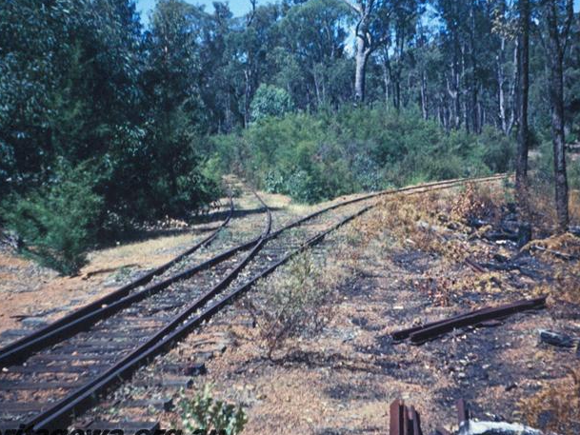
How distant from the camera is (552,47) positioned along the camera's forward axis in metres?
10.9

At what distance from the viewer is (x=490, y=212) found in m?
12.6

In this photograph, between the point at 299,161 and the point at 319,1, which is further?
the point at 319,1

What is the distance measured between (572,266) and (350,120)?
70.8ft

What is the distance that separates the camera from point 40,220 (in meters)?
9.80

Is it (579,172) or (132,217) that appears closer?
(132,217)

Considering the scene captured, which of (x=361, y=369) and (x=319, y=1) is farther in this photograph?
(x=319, y=1)

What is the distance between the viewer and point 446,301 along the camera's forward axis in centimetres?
704

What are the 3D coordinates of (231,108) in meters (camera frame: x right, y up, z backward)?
(-6.58, 12.43, -53.53)

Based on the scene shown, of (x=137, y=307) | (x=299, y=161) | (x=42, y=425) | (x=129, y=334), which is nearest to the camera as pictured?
(x=42, y=425)

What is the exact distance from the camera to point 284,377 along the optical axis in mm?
4943

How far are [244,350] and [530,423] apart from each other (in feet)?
9.76

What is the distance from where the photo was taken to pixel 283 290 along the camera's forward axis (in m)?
7.03

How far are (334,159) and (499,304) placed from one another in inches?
666

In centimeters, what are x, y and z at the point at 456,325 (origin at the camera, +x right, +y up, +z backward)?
(210, -135, -603)

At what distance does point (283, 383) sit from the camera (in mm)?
4826

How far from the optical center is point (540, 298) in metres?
6.53

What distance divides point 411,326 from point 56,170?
30.6 ft

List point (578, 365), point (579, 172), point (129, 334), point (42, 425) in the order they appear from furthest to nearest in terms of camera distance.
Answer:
point (579, 172)
point (129, 334)
point (578, 365)
point (42, 425)

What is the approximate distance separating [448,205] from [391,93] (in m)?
47.2

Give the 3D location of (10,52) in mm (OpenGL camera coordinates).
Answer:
(-7110, 4188, -11963)

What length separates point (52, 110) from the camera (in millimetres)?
11980

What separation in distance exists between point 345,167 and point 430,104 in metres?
55.0
